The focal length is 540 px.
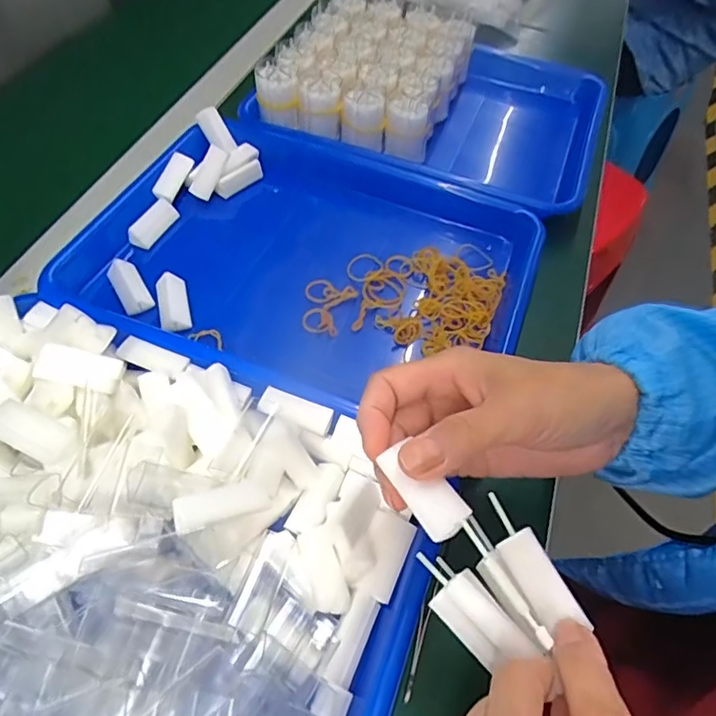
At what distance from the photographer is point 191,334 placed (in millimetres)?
390

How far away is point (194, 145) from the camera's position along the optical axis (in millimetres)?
481

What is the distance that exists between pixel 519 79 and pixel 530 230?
10.06 inches

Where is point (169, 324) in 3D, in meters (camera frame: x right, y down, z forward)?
(-0.135, -0.024, 0.386)

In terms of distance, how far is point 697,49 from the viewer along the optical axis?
114.2 centimetres

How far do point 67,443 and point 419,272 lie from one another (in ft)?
0.92

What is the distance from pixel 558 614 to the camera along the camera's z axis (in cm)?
22.1

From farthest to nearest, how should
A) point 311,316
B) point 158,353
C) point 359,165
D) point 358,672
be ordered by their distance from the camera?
1. point 359,165
2. point 311,316
3. point 158,353
4. point 358,672

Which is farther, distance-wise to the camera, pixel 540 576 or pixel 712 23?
pixel 712 23

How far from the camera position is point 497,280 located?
438 millimetres

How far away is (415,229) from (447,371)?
251 millimetres

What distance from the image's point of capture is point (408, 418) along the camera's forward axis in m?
0.28

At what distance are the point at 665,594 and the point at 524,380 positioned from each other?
15.8 cm

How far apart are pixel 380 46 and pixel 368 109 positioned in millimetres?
101

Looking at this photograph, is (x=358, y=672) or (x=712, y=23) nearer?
(x=358, y=672)

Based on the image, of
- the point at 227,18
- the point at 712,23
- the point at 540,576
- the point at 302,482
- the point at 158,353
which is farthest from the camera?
the point at 227,18

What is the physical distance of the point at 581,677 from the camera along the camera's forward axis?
0.594 feet

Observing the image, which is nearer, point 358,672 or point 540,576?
point 540,576

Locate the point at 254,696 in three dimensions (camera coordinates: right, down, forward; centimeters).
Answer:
(-4.8, 15.6, 24.8)

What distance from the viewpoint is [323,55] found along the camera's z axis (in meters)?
0.51

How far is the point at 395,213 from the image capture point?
0.49 metres

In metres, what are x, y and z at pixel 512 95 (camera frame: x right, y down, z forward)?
(0.179, -0.305, 0.627)

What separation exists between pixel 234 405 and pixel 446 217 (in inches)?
10.37
